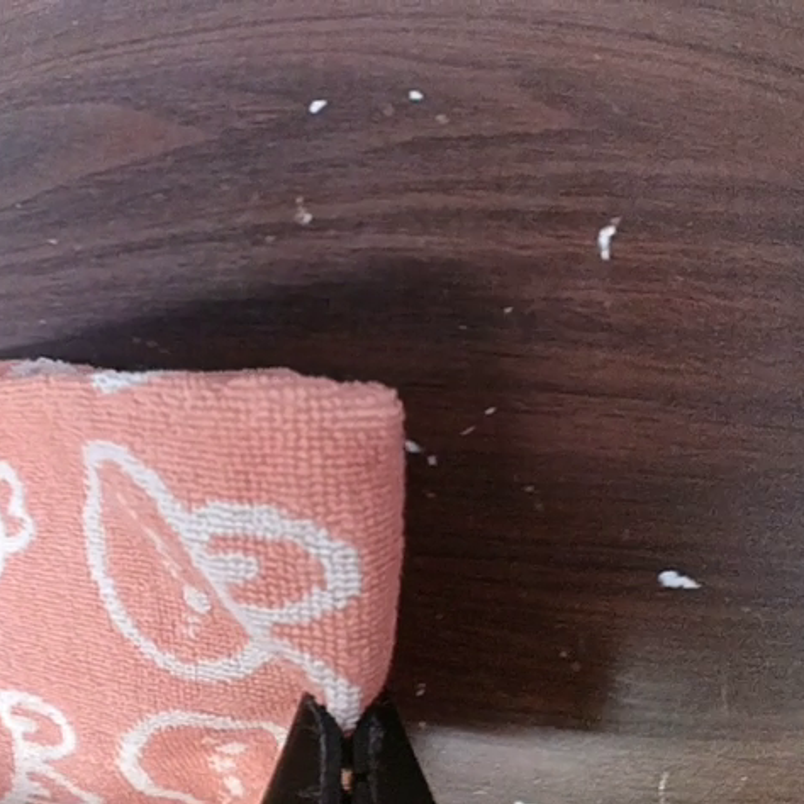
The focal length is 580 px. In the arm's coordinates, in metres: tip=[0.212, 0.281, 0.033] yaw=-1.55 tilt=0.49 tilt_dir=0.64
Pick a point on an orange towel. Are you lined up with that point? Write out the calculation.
Orange towel: pixel (83, 577)
Where the gripper would land: (348, 711)
Gap right in the image: about -0.062 m
Gap up in the image: about 0.017 m
Image right, in the arm's axes = (cos(yaw), sin(yaw)) = (cos(-1.55), sin(-1.55)) = (0.021, -1.000)
Image up, in the arm's axes = (-sin(yaw), cos(yaw)) = (1.000, 0.021)
Move = gap right * image right + gap up * image up = -0.062 * (0.021, -1.000) + 0.017 * (1.000, 0.021) = (0.016, 0.062) m
Goal = tip + move = (0.212, 0.281) + (0.016, 0.062) = (0.228, 0.343) m
Distance to move = sqrt(0.016^2 + 0.062^2) = 0.064 m
Lined up (within 0.02 m)? 0.064 >= 0.02, so no
